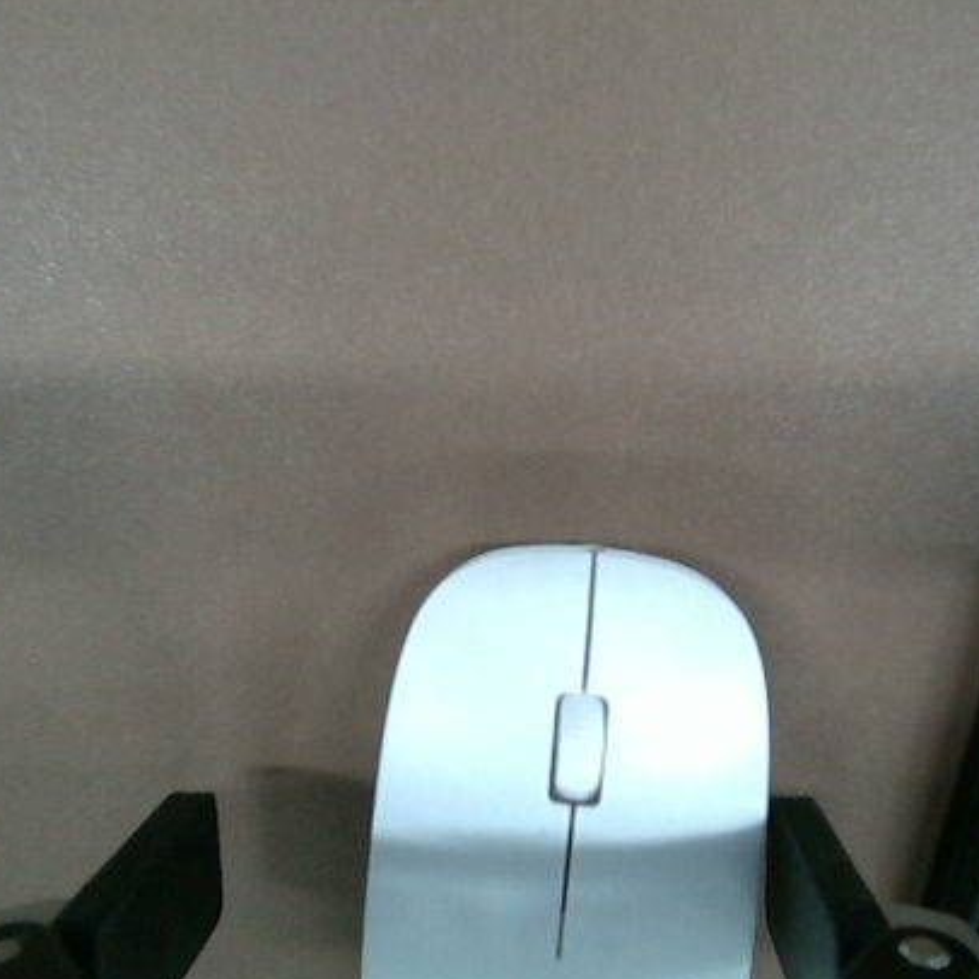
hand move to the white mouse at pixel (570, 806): Right 0.013 meters, then up 0.024 meters, then back 0.034 meters
